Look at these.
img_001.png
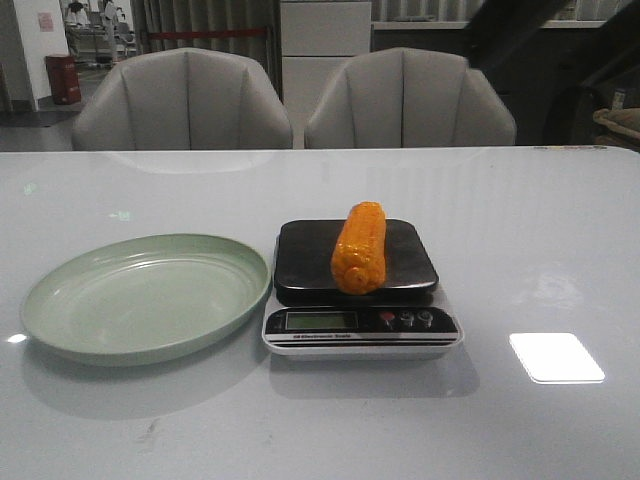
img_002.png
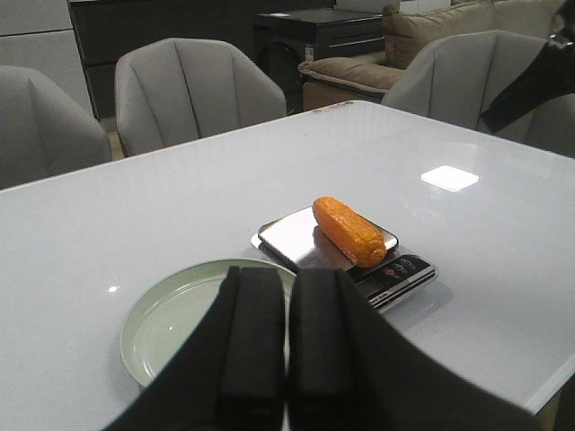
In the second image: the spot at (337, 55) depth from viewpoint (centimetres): 213.9
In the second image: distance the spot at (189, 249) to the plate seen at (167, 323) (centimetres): 15.5
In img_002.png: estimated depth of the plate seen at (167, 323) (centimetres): 46.4
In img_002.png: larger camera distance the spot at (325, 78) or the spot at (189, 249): spot at (325, 78)
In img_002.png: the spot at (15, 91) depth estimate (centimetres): 100.2
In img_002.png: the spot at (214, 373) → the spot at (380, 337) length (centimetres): 3.1
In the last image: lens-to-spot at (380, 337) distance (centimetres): 8.1
